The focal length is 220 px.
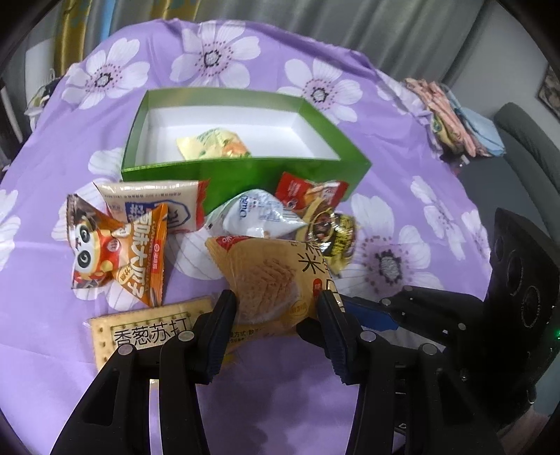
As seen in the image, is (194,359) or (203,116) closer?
(194,359)

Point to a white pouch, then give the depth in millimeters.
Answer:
(255, 213), 154 millimeters

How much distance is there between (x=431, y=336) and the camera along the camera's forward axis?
0.109 meters

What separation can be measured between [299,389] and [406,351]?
0.107 m

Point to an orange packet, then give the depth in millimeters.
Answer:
(143, 259), 132 millimeters

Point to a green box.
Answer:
[244, 174]

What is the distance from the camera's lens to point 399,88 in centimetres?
46.4

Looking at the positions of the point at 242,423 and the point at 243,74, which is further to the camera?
the point at 243,74

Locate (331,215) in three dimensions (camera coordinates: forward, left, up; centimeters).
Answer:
(18.8, -4.8, 2.2)

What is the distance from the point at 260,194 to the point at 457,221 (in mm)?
605

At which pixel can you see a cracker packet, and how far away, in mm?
(147,329), 119 mm

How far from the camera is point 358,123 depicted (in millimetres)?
503

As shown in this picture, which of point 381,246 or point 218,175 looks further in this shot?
point 381,246

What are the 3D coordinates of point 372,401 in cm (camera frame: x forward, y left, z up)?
(4.5, -2.7, -4.7)

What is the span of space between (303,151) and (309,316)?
0.297m

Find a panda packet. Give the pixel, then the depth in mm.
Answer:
(94, 245), 107 mm

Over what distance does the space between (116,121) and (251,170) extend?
11.63 inches

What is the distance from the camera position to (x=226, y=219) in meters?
0.155

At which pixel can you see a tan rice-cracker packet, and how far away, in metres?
[276,276], 0.118 metres

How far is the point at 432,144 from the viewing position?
59.0 centimetres

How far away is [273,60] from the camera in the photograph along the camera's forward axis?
404 mm

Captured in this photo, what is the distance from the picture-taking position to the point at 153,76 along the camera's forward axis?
0.350 m

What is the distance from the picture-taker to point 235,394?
4.86 inches
